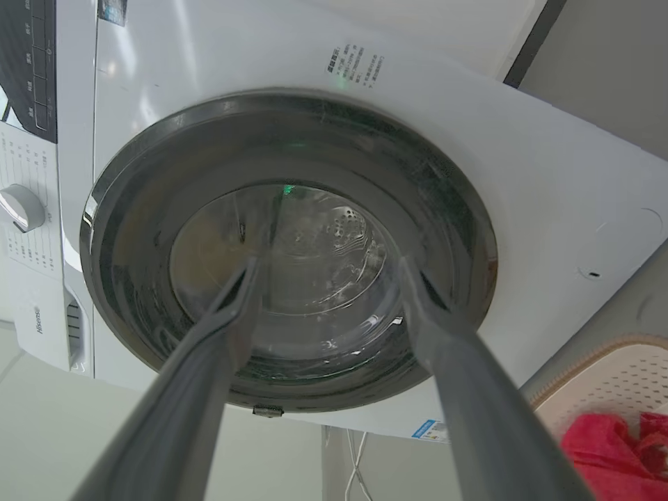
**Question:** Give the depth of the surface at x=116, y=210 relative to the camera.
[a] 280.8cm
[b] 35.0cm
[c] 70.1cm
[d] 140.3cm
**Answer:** b

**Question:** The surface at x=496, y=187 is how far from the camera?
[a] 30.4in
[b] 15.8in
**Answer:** b

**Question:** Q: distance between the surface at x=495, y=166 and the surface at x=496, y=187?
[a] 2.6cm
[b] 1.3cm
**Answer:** a

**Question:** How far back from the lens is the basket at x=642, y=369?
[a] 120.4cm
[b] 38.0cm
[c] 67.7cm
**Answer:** b

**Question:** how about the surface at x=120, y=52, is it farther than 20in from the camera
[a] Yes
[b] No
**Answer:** b

